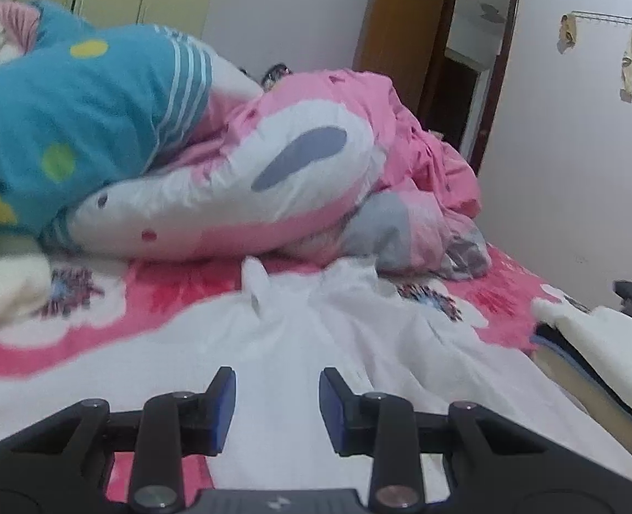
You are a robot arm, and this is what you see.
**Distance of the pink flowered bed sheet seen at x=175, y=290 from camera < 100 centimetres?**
yes

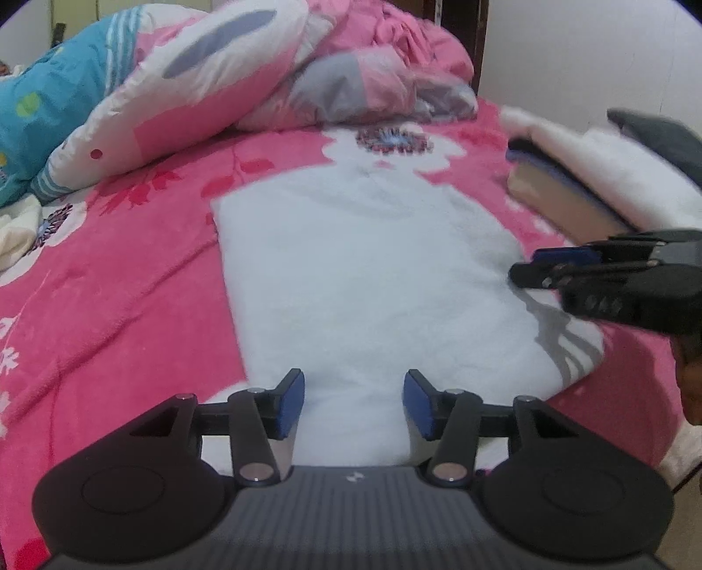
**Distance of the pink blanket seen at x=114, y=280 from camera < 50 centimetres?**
yes

